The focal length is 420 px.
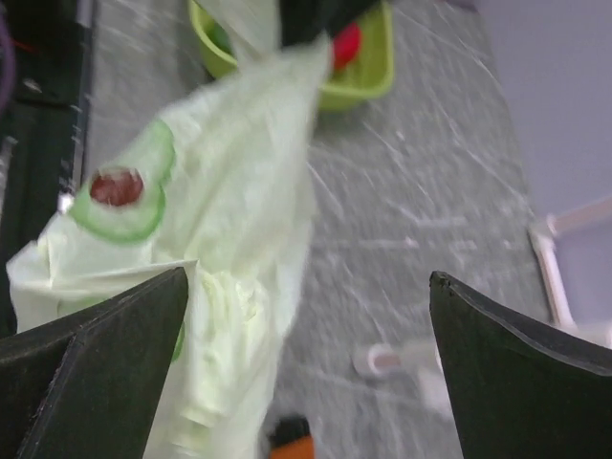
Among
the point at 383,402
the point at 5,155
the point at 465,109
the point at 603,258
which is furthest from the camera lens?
the point at 465,109

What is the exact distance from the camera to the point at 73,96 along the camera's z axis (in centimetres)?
47.3

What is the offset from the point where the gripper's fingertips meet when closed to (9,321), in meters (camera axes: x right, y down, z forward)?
(-0.275, 0.068, 0.242)

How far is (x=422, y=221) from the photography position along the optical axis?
24.32 inches

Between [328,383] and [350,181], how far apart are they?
0.27m

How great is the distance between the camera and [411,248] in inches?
23.45

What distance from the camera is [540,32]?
0.73m

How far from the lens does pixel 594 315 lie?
62.2cm

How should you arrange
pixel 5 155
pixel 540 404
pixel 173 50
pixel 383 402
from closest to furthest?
pixel 540 404 → pixel 5 155 → pixel 383 402 → pixel 173 50

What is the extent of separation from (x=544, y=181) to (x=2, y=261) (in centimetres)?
78.6

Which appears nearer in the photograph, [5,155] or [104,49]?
[5,155]

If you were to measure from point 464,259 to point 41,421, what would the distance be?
24.54 inches

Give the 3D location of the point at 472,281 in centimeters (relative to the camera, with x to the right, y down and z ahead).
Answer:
(25.4, 7.9, 62.1)

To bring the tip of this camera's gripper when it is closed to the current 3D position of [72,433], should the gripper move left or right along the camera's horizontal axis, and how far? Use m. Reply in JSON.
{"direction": "left", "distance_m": 0.047}

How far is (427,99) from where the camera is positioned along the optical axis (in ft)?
2.30

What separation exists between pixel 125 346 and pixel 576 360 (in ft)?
0.33

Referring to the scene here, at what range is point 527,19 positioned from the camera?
2.478ft

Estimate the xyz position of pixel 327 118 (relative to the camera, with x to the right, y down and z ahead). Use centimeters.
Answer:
(3.2, -16.4, 60.8)

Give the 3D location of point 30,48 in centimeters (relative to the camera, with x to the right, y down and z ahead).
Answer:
(-30.6, -20.1, 46.7)

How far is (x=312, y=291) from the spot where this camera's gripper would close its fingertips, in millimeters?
373

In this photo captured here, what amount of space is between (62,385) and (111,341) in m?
0.02

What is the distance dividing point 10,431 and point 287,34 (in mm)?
228

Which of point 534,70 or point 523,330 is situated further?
point 534,70

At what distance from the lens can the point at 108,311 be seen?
10.3 centimetres

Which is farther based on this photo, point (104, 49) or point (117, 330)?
point (104, 49)

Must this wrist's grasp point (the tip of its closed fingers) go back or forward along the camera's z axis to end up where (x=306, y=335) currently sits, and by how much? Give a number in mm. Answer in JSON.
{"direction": "forward", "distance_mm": 349}

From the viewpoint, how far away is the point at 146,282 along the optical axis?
0.13 m
